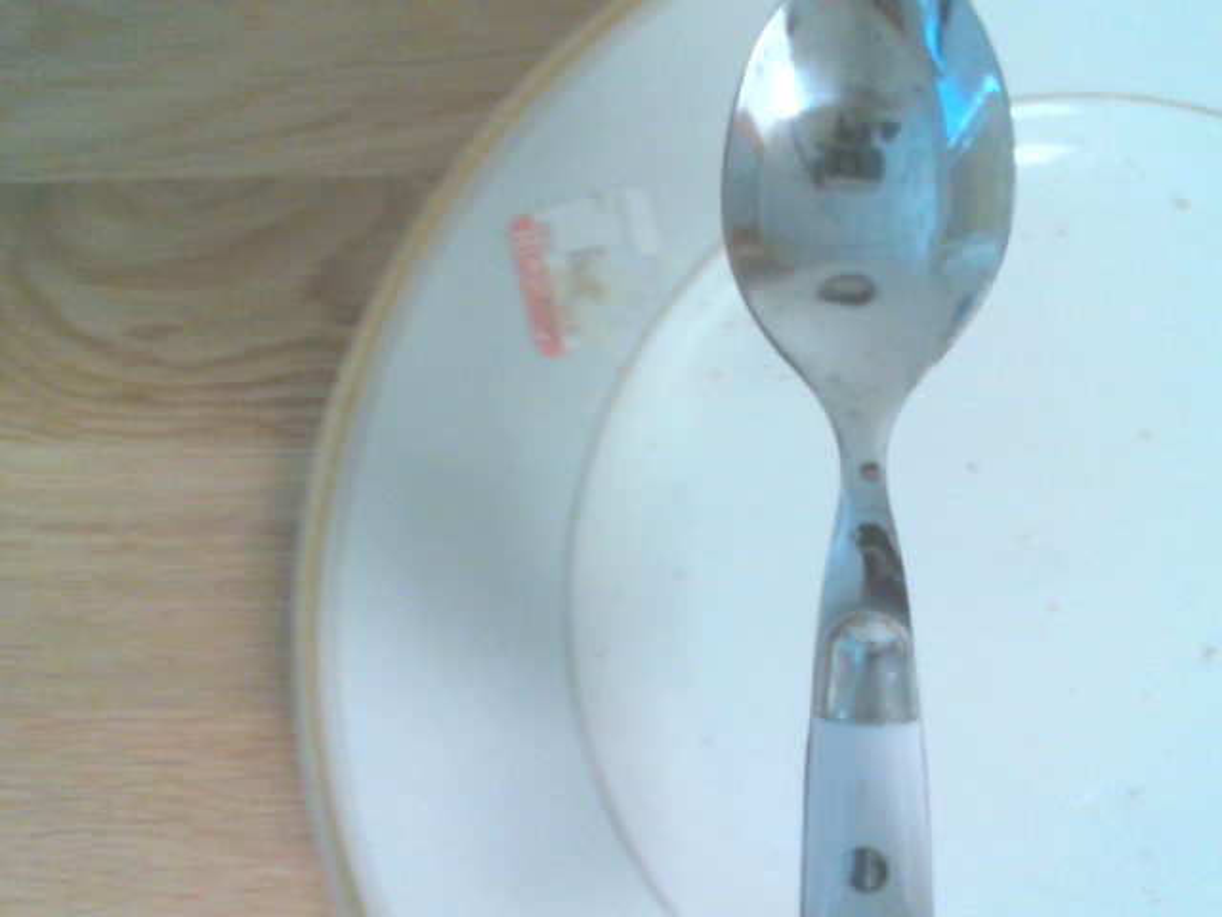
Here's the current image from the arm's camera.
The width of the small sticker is 28 mm.
